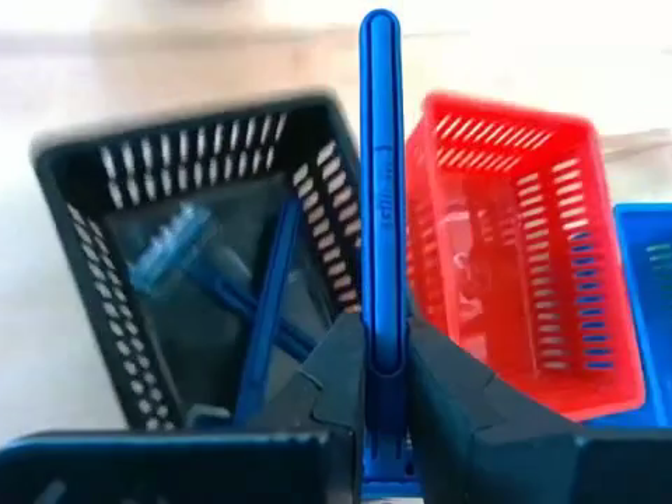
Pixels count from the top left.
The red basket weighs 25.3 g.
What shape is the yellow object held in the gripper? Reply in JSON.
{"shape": "long and thin with rounded ends", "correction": "the held object is blue, not yellow"}
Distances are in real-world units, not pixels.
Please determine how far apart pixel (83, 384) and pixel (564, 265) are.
I'd say 0.246 m.
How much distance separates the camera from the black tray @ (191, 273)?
Approximately 0.205 m.
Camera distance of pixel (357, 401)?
0.066 m from the camera.
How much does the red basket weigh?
25.3 g
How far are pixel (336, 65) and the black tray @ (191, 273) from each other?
That's roughly 0.146 m.
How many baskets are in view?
There are three baskets in view.
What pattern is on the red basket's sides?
Its sides have rows of narrow slotted openings.
